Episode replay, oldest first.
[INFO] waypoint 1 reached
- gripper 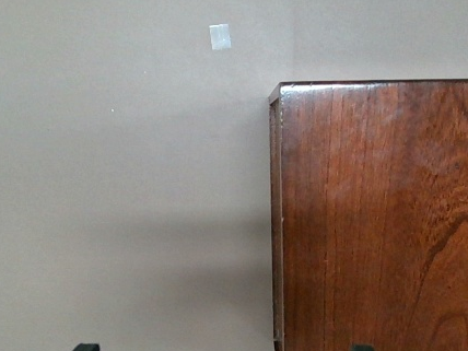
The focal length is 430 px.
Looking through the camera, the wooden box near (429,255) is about 35.8 cm away.
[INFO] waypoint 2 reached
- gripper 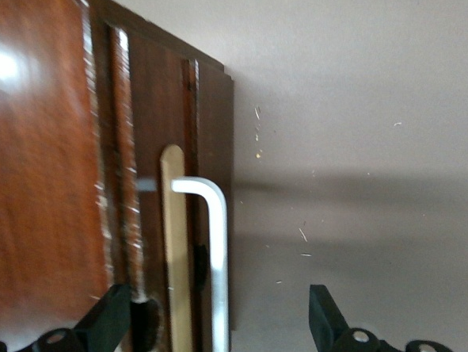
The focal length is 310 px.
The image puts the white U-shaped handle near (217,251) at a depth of 19.3 cm.
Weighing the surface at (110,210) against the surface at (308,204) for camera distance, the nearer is the surface at (110,210).
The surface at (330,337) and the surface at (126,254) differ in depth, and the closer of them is the surface at (330,337).
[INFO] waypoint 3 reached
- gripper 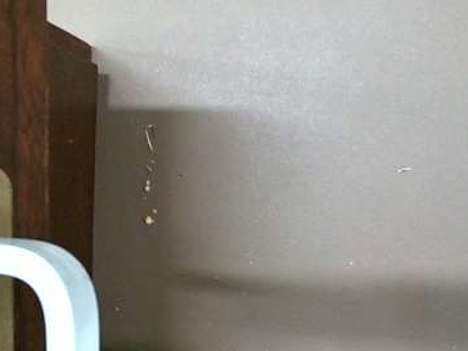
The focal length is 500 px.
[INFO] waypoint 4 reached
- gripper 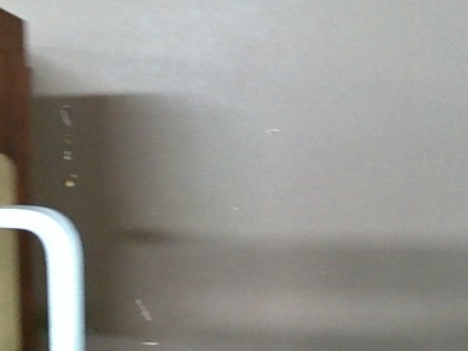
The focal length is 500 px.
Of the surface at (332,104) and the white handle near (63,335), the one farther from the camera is the surface at (332,104).
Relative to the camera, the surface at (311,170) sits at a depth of 32.1 cm.
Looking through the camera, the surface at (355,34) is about 31.2 cm away.
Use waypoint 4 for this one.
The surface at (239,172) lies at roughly 32.5 cm from the camera.
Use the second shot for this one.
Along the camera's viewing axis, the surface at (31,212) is 15.3 cm out.
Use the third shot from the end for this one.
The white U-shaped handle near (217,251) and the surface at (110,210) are 7.4 cm apart.
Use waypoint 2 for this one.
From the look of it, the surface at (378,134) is 30.2 cm from the camera.
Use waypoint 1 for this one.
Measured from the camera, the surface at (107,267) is 58.5 cm away.
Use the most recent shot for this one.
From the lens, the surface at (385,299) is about 32.2 cm away.
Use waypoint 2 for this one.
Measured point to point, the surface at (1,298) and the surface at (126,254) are 7.9 cm apart.
